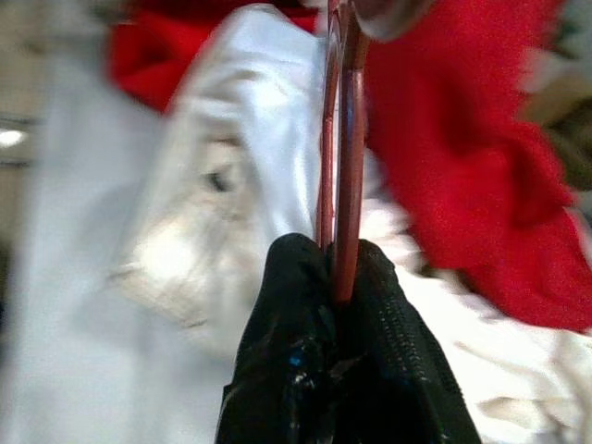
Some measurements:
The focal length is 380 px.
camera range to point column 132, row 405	19.6cm
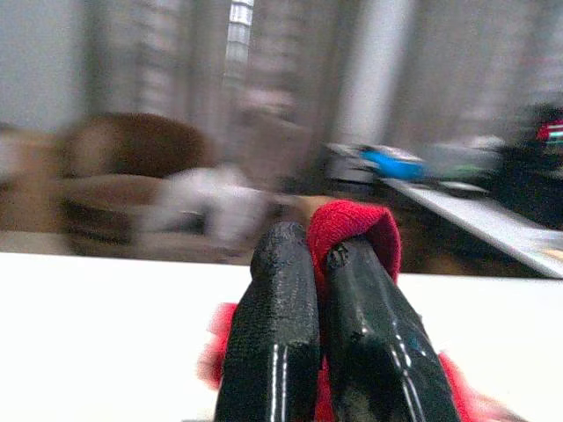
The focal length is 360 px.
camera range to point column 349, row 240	7.9cm
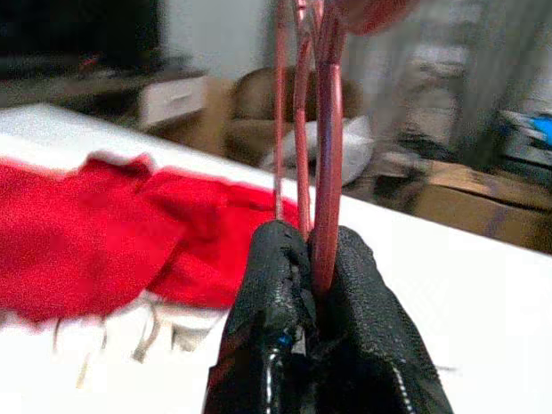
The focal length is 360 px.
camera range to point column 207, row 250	33.9cm
